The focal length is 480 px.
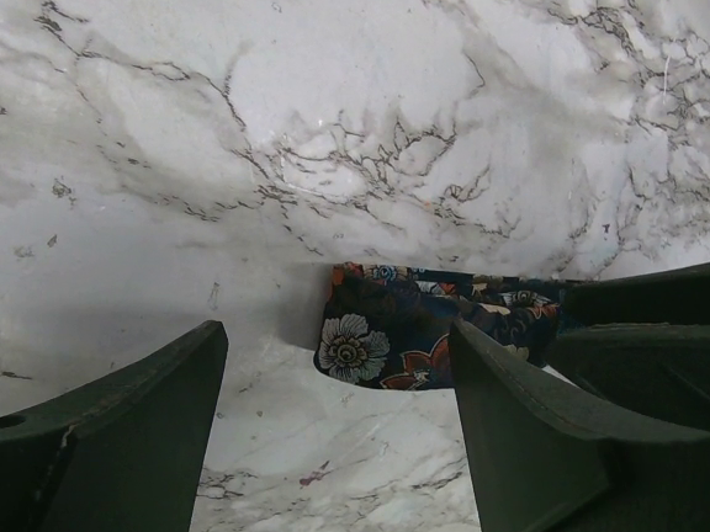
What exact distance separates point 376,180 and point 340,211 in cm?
1.9

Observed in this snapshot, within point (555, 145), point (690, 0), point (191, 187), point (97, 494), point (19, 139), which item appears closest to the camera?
point (97, 494)

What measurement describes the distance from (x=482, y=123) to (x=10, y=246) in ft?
0.58

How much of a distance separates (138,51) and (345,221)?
0.282 feet

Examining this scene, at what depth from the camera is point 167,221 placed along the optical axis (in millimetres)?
151

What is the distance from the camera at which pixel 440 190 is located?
0.20 meters

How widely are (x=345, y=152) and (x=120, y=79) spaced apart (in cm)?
7.6

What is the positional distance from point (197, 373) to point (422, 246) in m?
0.11

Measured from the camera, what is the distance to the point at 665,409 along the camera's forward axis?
6.23 inches

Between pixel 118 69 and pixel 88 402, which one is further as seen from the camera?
pixel 118 69

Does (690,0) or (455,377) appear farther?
(690,0)

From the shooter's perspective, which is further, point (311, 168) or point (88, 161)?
point (311, 168)

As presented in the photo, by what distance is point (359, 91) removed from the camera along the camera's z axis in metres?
0.18

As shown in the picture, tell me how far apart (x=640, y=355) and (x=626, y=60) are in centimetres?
17.2

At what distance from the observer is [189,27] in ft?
0.48

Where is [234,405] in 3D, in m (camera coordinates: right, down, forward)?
(-0.043, 0.050, 0.173)

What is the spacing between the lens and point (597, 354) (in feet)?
0.54

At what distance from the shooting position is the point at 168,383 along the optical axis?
104 millimetres

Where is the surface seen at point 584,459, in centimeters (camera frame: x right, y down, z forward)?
(3.0, 2.5, 6.1)

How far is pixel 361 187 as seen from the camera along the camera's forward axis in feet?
0.60

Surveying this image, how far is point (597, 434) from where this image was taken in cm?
6.4

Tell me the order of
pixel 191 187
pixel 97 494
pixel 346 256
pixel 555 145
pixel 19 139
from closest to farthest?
1. pixel 97 494
2. pixel 19 139
3. pixel 191 187
4. pixel 346 256
5. pixel 555 145

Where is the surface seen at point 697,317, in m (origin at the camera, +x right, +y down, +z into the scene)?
(0.137, 0.021, 0.191)
